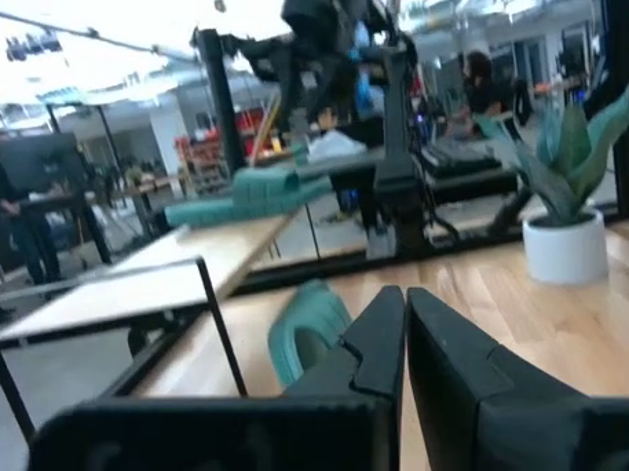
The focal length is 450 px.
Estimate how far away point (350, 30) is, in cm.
55.2
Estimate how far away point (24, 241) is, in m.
3.255
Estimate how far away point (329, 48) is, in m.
0.534
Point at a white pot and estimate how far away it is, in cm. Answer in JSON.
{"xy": [566, 249], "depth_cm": 52.4}
